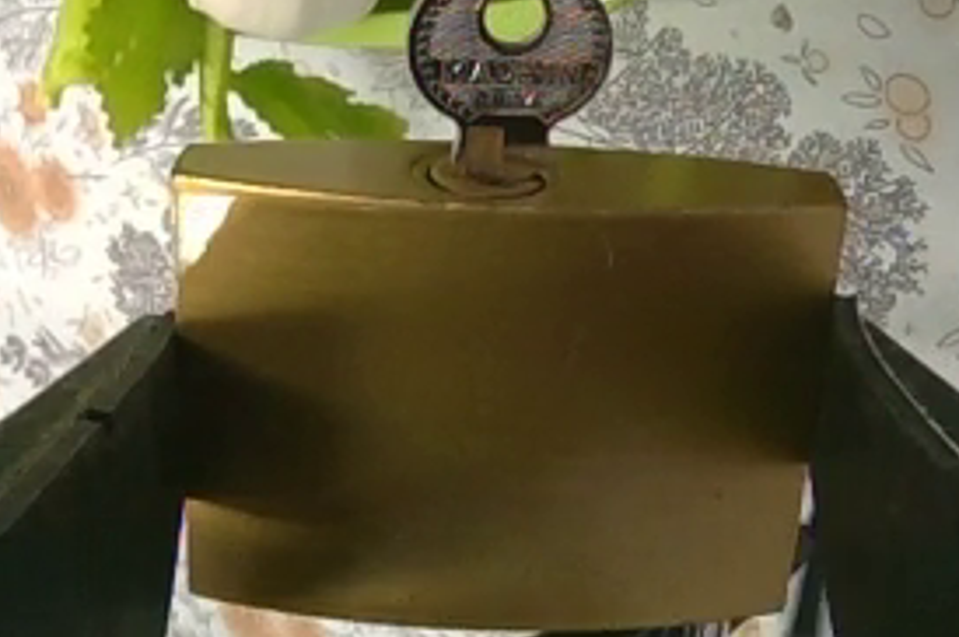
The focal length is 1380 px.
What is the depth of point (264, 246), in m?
0.132
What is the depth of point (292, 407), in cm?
13.8
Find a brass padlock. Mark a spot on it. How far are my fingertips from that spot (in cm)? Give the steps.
Where the fingertips would meet: at (509, 346), depth ~ 14.9 cm
Brass padlock: at (502, 372), depth ~ 13.7 cm
Forward = object depth - fingertip depth = 13.7 - 14.9 = -1.2 cm
Right of the fingertips ~ -0.1 cm
Down from the fingertips ~ 0.1 cm
Total distance = sqrt(forward**2 + right**2 + down**2) = sqrt((-1.2)**2 + (-0.1)**2 + 0.1**2) = 1.2 cm
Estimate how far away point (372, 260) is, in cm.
13.2
